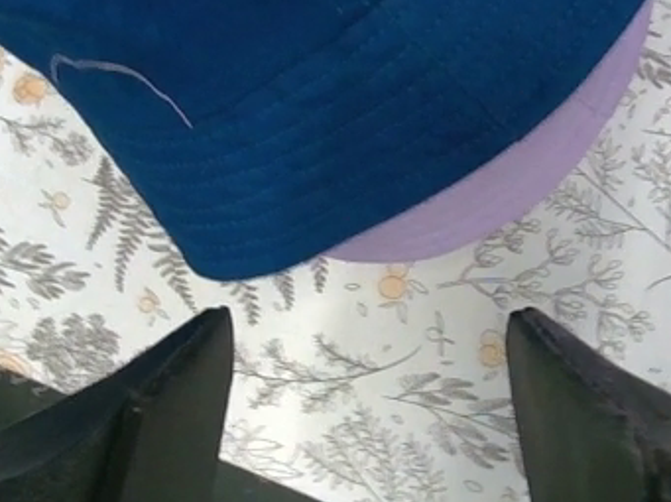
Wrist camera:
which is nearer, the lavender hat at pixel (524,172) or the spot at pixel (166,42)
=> The spot at pixel (166,42).
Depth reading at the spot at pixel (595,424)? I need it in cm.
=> 9.5 centimetres.
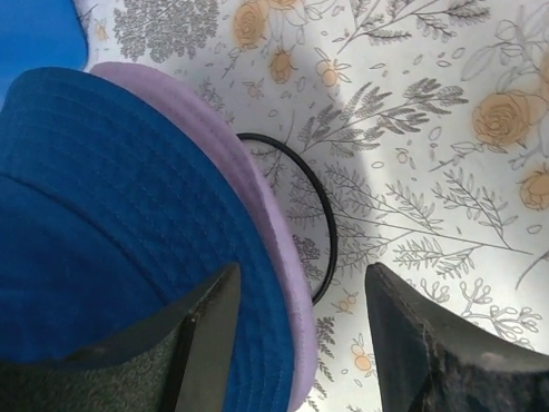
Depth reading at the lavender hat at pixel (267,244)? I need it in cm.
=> 19.2 centimetres.
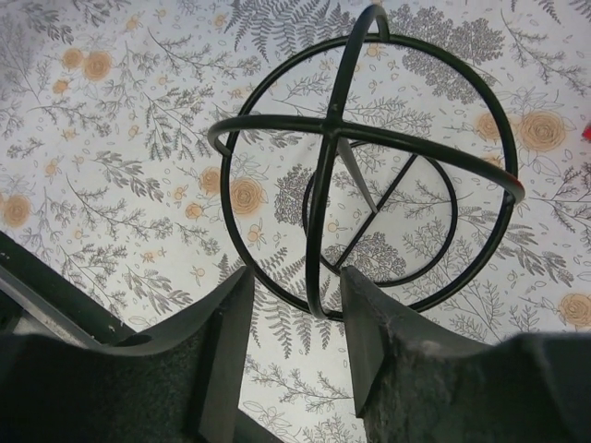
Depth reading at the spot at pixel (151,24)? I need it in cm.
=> 43.4 centimetres.
